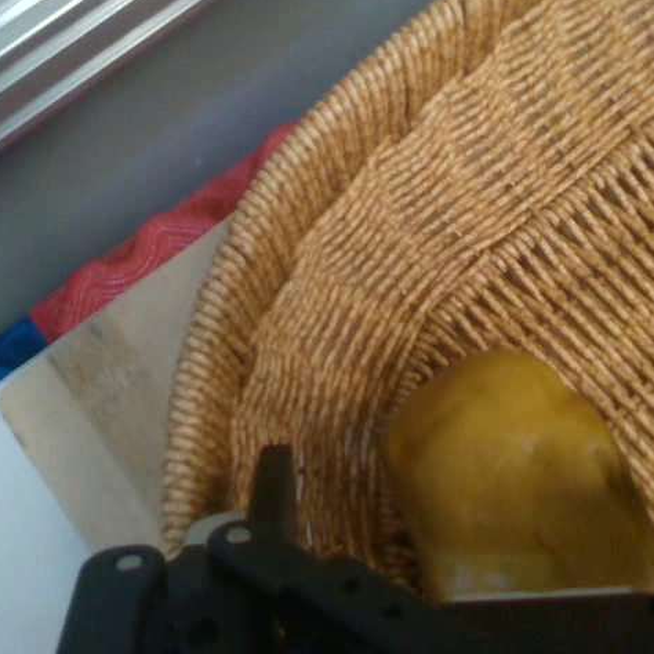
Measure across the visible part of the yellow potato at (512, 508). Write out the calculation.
Physical size ~ 5.3 cm
Edge pixels: (418, 557), (622, 451)
Size in the image = sqrt((622 - 418)**2 + (557 - 451)**2) = 230 px
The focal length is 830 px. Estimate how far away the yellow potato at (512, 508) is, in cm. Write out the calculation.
Distance = focal length * physical size / size in the image = 830 * 5.3 / 230 = 19.1 cm
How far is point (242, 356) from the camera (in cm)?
20.5
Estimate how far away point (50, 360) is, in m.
0.26
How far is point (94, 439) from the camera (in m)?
0.25
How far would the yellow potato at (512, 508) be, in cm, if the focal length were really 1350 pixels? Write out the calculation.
Distance = focal length * physical size / size in the image = 1350 * 5.3 / 230 = 31.1 cm
